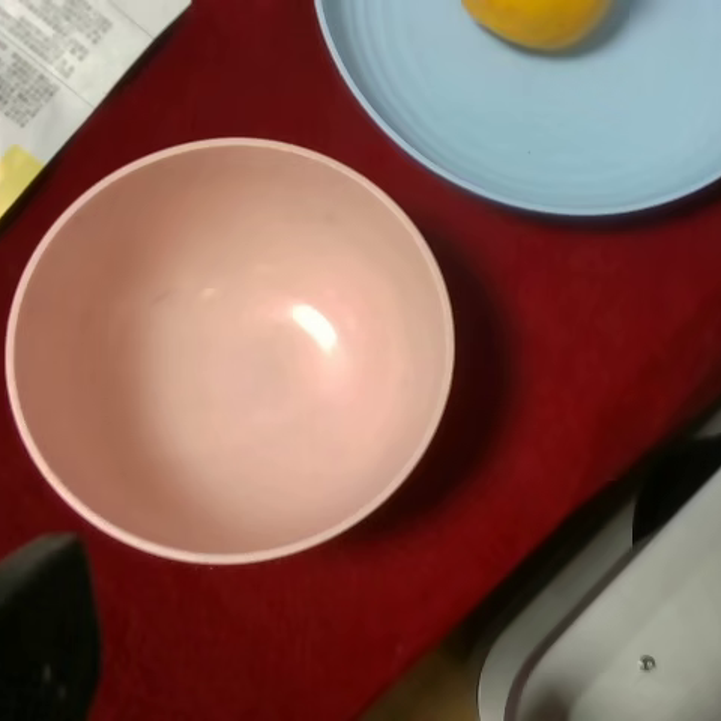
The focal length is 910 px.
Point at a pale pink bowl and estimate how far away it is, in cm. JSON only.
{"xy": [232, 331], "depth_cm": 37.3}
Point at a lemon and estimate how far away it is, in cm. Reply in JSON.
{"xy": [543, 29], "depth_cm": 38.9}
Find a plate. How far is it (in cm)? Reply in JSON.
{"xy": [628, 120], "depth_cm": 40.8}
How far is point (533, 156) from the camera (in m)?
0.399
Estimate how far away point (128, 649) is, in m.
0.098
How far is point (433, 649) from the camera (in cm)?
36.5
